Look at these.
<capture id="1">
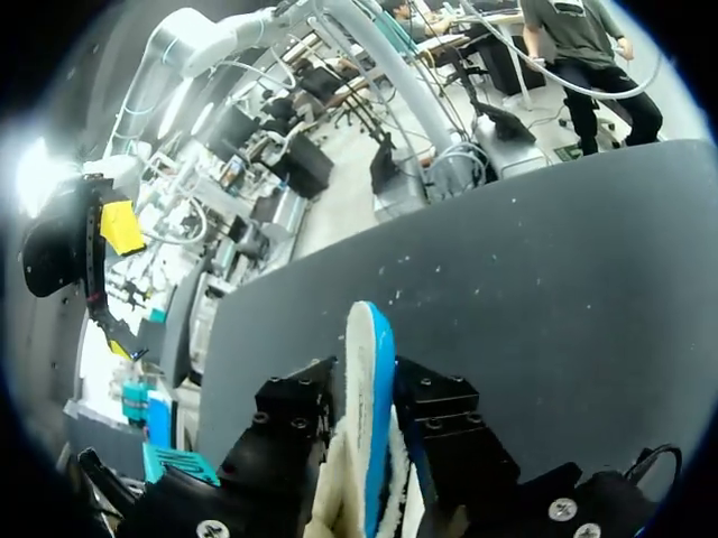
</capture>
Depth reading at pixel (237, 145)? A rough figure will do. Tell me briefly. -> 1.69 m or so.
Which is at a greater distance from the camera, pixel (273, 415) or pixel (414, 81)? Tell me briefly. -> The more distant is pixel (414, 81).
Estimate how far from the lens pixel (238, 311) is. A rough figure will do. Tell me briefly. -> Roughly 0.45 m.
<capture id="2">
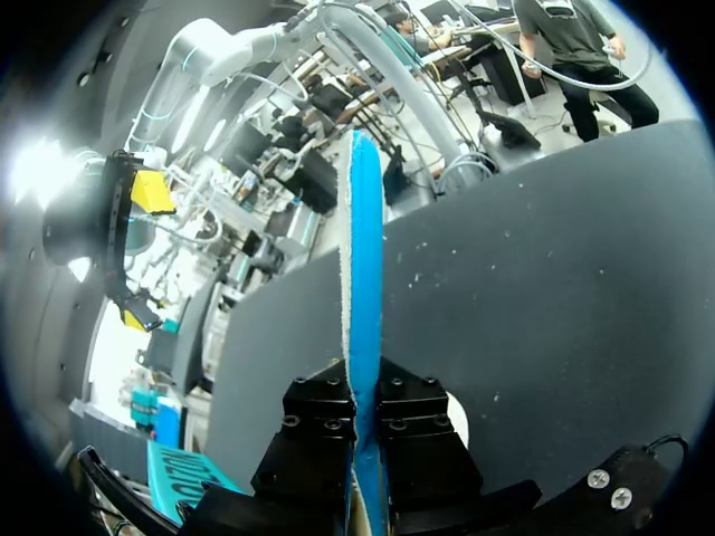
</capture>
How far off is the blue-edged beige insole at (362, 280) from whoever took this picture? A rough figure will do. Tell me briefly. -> Approximately 0.07 m.
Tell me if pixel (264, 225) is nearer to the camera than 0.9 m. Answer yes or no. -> no
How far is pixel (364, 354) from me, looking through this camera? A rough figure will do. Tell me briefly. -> Depth: 0.08 m.
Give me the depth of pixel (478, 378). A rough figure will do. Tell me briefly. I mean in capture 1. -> 0.15 m from the camera.
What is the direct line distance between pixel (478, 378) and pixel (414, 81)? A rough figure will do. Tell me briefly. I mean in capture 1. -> Roughly 0.89 m.
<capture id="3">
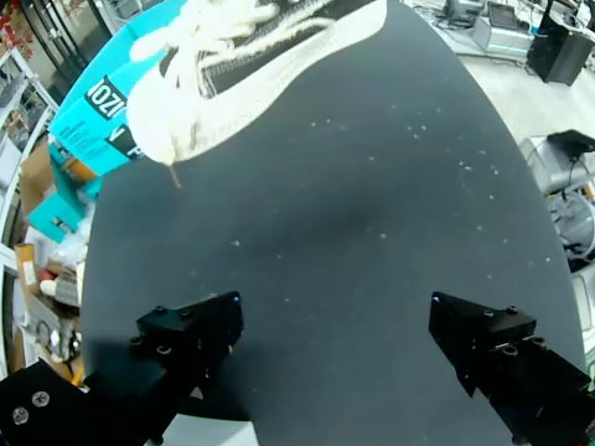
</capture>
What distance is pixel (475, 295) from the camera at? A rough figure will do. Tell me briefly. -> It's roughly 0.20 m from the lens.
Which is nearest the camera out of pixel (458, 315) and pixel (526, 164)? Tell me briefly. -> Pixel (458, 315), I think.
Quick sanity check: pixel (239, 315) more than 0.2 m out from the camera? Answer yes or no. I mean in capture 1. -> yes
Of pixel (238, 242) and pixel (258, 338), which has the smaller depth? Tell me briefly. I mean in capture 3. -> Pixel (258, 338) is closer.
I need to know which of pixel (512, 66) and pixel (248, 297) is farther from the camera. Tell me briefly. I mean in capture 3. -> Pixel (512, 66) is the more distant one.
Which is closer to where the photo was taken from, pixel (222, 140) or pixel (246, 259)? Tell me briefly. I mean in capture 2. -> Pixel (246, 259), by the look of it.
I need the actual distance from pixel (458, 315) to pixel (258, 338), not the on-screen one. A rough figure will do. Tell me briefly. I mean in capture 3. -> It comes to 0.21 m.
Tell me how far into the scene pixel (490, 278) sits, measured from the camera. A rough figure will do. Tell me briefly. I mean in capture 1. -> 0.18 m.
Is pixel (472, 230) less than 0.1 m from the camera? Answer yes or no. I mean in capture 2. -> no
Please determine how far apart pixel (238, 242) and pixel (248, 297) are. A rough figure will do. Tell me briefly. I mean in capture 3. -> Roughly 0.06 m in a straight line.
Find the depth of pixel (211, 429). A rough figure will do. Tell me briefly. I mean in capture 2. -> That's 0.37 m.
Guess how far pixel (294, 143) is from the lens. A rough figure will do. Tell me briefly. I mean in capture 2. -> 3.28 m or so.
